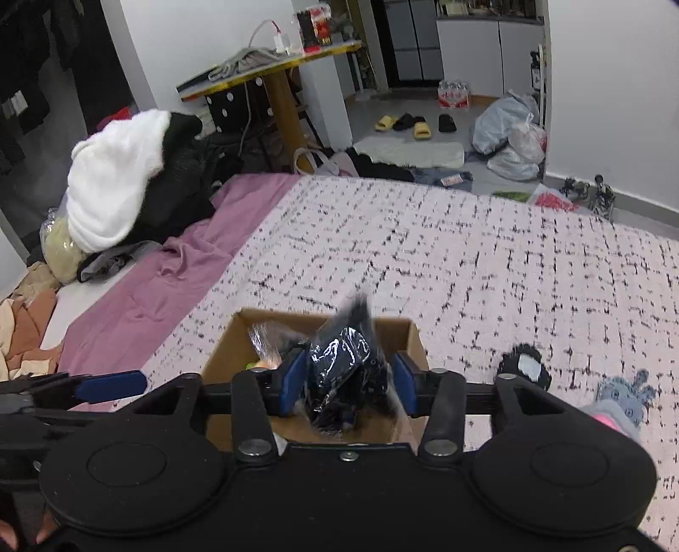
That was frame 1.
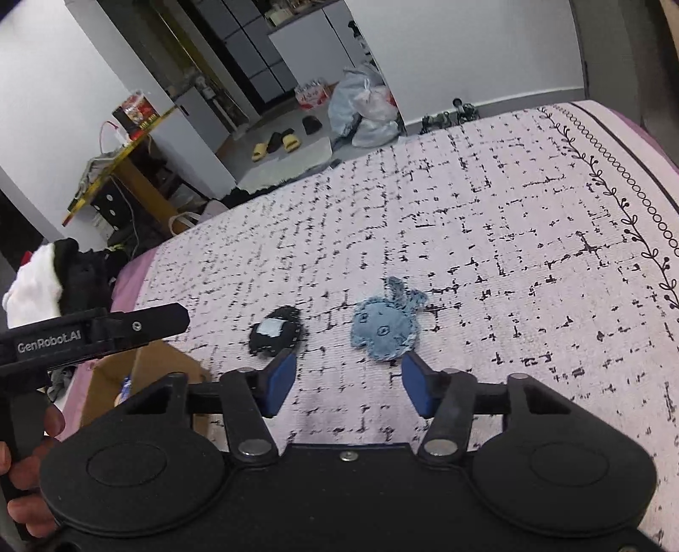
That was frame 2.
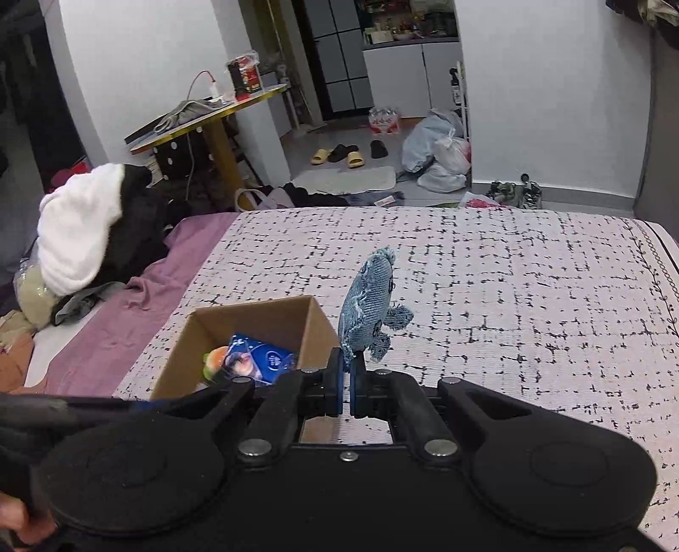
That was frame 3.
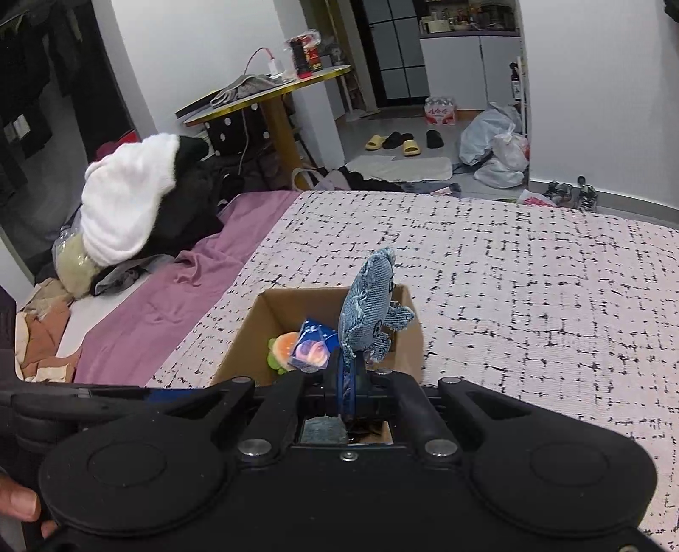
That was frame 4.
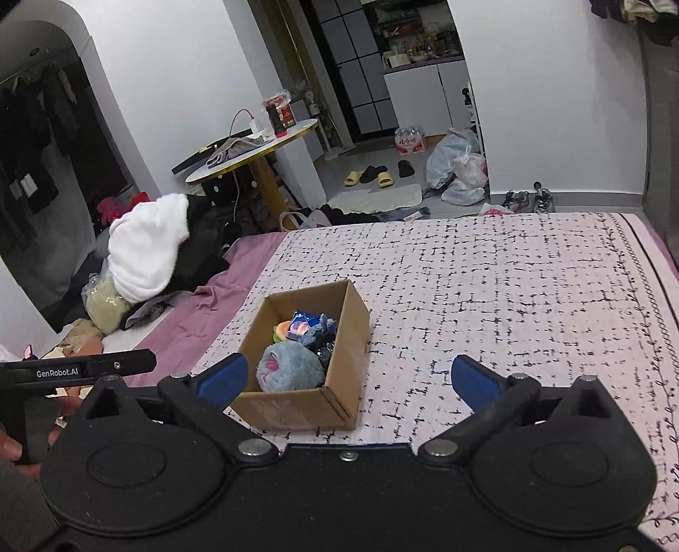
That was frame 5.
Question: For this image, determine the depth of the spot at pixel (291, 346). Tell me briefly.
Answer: Close to 15.9in.

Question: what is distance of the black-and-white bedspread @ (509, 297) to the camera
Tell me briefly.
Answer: Roughly 18.3in.

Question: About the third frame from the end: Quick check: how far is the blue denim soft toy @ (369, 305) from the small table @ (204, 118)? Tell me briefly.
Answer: 31.2in

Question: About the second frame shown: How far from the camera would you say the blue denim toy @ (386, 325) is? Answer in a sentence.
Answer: It's 9.9in away.

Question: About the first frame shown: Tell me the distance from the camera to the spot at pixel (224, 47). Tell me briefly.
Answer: Roughly 48.8in.

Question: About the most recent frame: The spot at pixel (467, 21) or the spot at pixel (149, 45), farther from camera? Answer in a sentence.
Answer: The spot at pixel (149, 45) is more distant.

